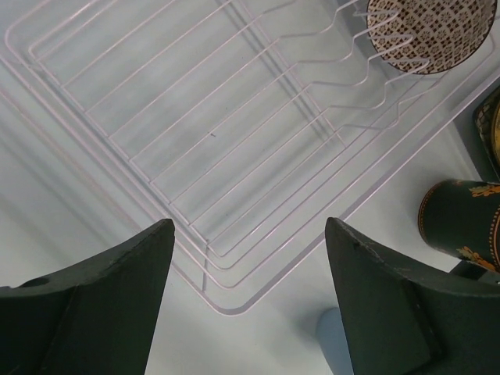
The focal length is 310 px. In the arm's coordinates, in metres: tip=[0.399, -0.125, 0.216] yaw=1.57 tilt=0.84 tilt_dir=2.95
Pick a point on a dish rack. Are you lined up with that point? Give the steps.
Dish rack: pixel (248, 120)
Where the gripper would land, going straight down: (215, 193)
Gap right in the image ~ 0.039 m
Gap up in the image ~ 0.081 m
Image right, in the arm's axes = (cos(yaw), sin(yaw)) = (cos(1.57), sin(1.57)) = (0.001, 1.000)
Image up, in the arm's axes = (-sin(yaw), cos(yaw)) = (-1.000, 0.001)
Move = gap right * image right + gap up * image up = 0.039 * (0.001, 1.000) + 0.081 * (-1.000, 0.001) = (-0.081, 0.039) m
Goal = tip + move = (0.399, -0.125) + (-0.081, 0.039) = (0.318, -0.086) m
Distance to move = sqrt((-0.081)**2 + 0.039**2) = 0.090 m
Lined up (within 0.02 m)? 0.090 >= 0.02, so no
